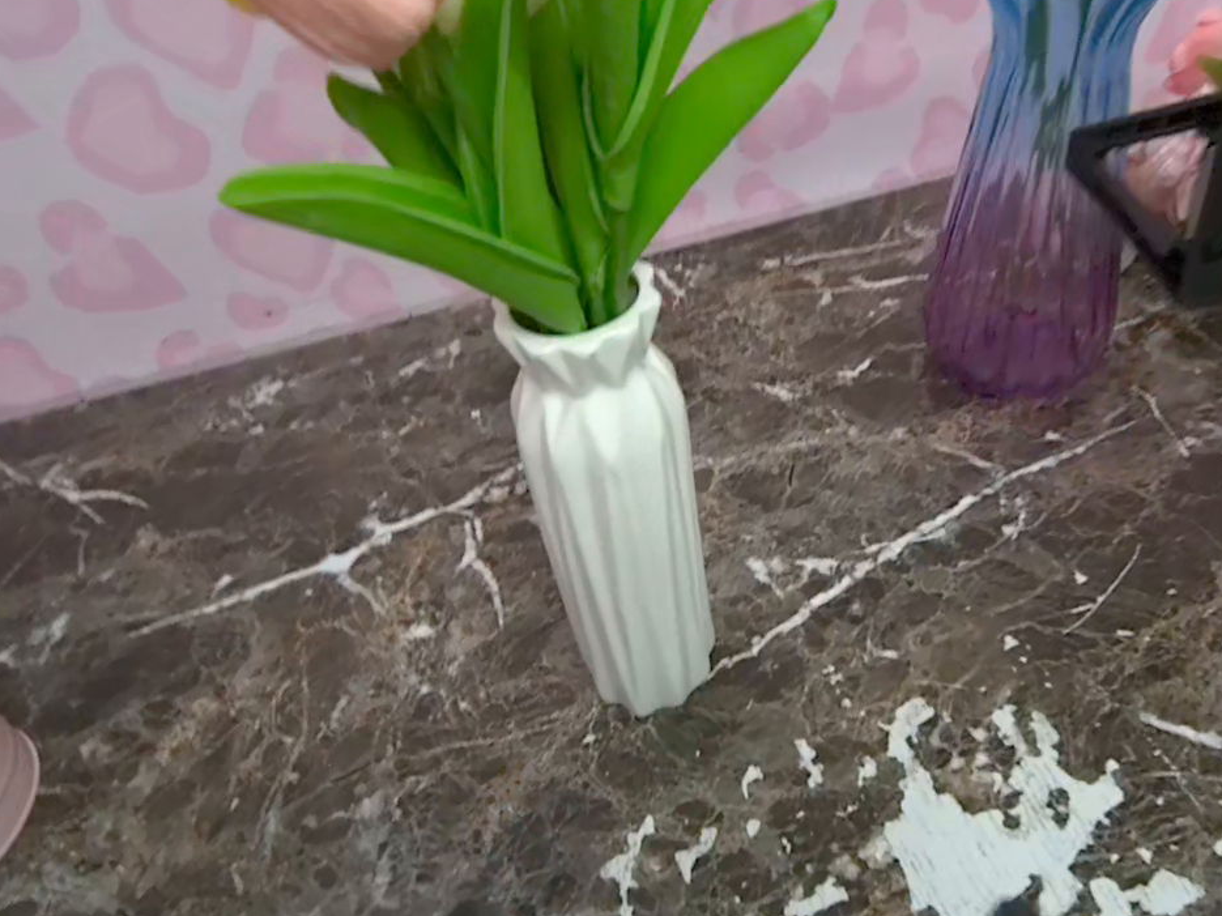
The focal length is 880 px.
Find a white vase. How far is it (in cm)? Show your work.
Pixel: (597, 388)
Opposite edges: (537, 515), (693, 477)
Size in the image = √((693 − 537)² + (515 − 477)²) = 161 px
True size ≈ 5.4 cm
Distance = focal length × true size ÷ size in the image = 880 × 5.4 ÷ 161 = 29.5 cm
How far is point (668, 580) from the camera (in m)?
0.327
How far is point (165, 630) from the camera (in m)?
0.425
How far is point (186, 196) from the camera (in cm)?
54.6
